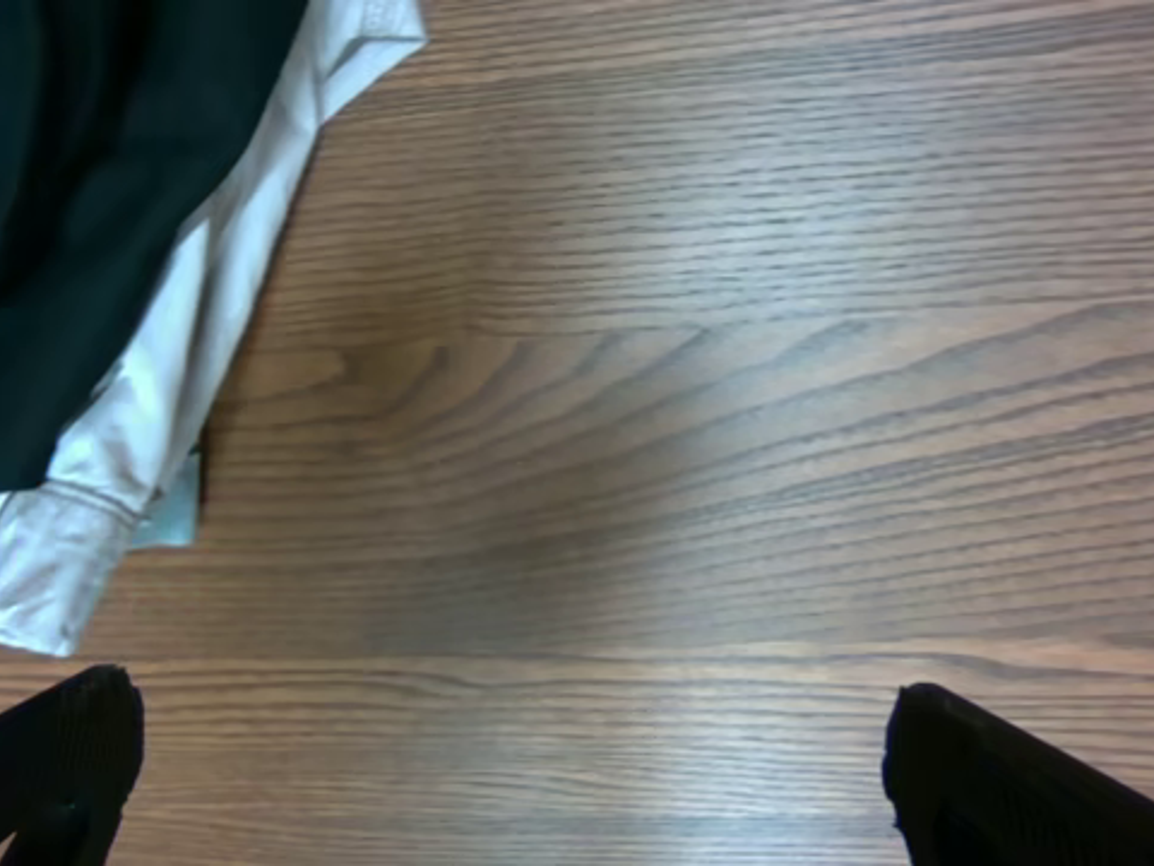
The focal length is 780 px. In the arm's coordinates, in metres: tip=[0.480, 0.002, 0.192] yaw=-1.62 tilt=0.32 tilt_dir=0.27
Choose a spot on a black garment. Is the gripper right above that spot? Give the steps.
Black garment: pixel (49, 111)
Where the gripper would land: (571, 445)
Offset right in the picture ≈ -0.113 m
Offset up in the picture ≈ 0.092 m
Picture right, in the arm's axes = (cos(yaw), sin(yaw)) = (cos(-1.62), sin(-1.62)) = (-0.049, -0.999)
Picture up, in the arm's axes = (-sin(yaw), cos(yaw)) = (0.999, -0.049)
Move = offset right * picture right + offset up * picture up = -0.113 * (-0.049, -0.999) + 0.092 * (0.999, -0.049) = (0.097, 0.108) m
Goal = tip + move = (0.480, 0.002) + (0.097, 0.108) = (0.577, 0.110) m
Length of the move = sqrt(0.097^2 + 0.108^2) = 0.145 m
Lined up (within 0.02 m)? 0.145 >= 0.02, so no
